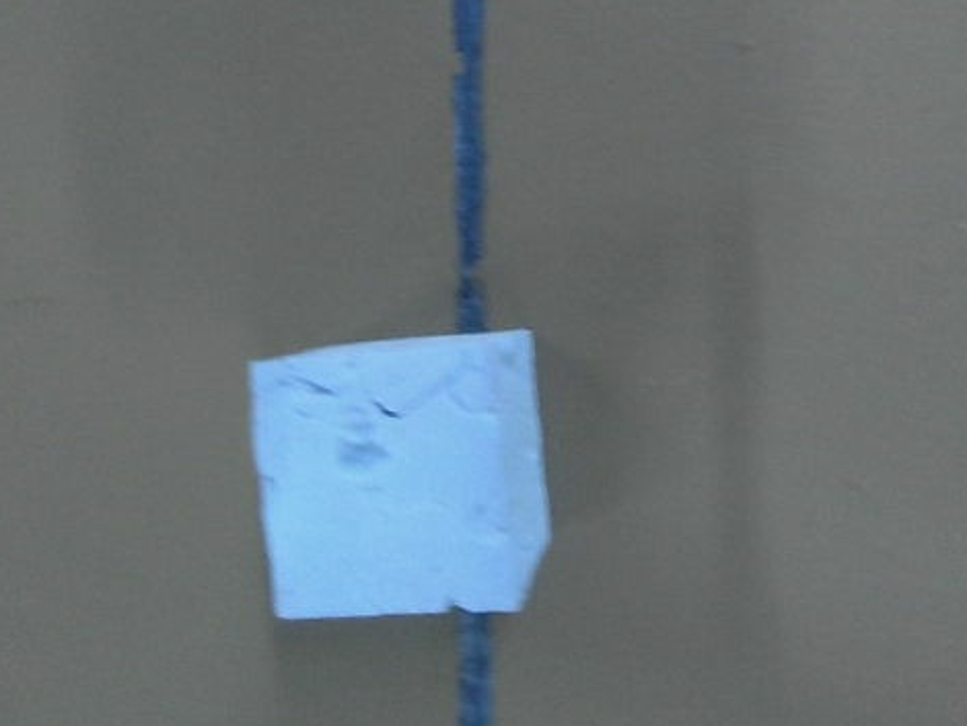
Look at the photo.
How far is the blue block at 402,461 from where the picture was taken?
22.3 cm

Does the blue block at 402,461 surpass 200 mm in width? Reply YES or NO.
NO

